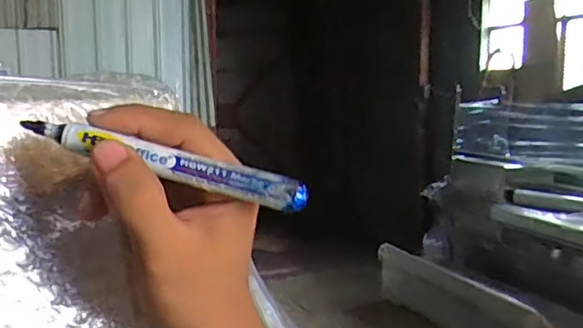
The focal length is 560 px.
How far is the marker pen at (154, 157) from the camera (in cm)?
26.2
